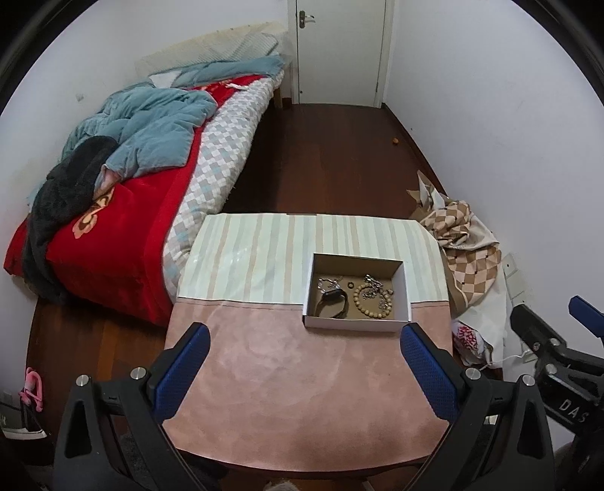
Question: How far from the camera would you say the point at x=229, y=210 is?
Answer: 1.195 m.

Question: Using depth, how far is the point at x=229, y=210 from the point at x=452, y=198?
Answer: 1.262 m.

Question: I'd like to know which is nearer the camera: the point at x=168, y=184 or the point at x=378, y=383.
Answer: The point at x=378, y=383.

Question: I'm trying to figure out if the point at x=452, y=198 or the point at x=275, y=442 is closer to the camera. Which?
Answer: The point at x=275, y=442.

Question: How far does the camera sit from the point at x=353, y=430?
Answer: 0.309 m.

